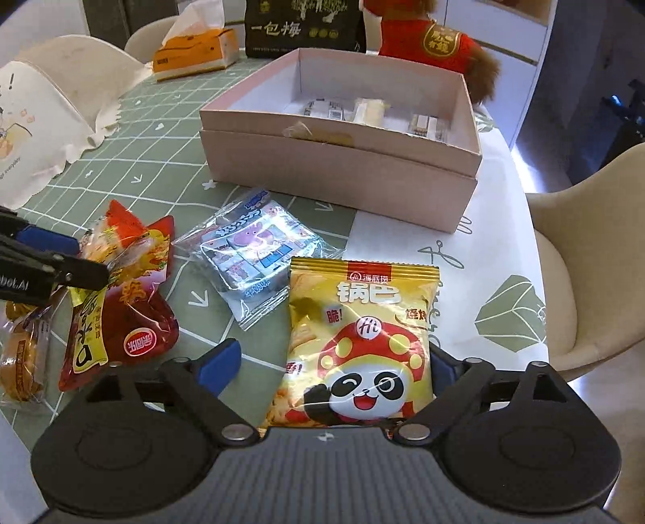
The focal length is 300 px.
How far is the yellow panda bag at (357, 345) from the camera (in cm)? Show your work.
Real size ≈ 6.7 cm
Opposite edges: (289, 341), (429, 351)
Size in pixels = √((429 - 289)² + (351 - 341)²) = 140 px
Depth = focal length × real size / size in pixels = 300 × 6.7 / 140 = 14.4 cm
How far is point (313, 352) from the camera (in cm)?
13.8
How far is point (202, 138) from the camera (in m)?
0.20
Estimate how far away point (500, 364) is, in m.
0.12
